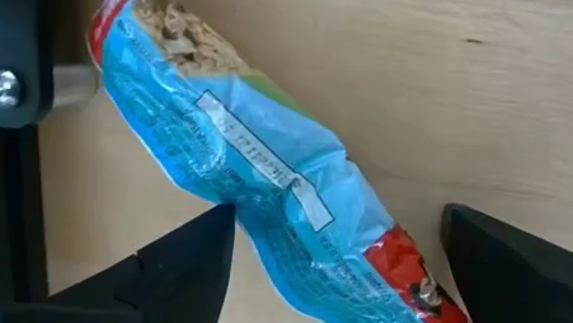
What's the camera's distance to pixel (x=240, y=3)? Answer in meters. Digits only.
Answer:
0.111
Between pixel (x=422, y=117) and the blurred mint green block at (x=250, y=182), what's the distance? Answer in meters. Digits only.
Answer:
No blurred mint green block in this image
